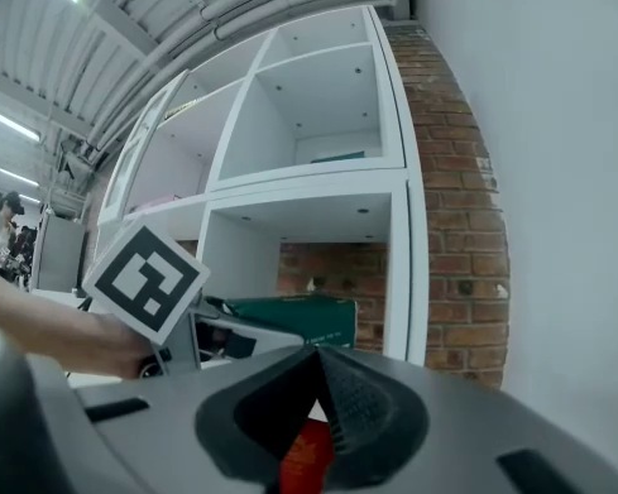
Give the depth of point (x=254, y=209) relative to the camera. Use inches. The camera is 10.6 inches from point (x=254, y=209).
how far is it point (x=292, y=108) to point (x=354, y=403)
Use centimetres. Straight line: 57.2 centimetres.
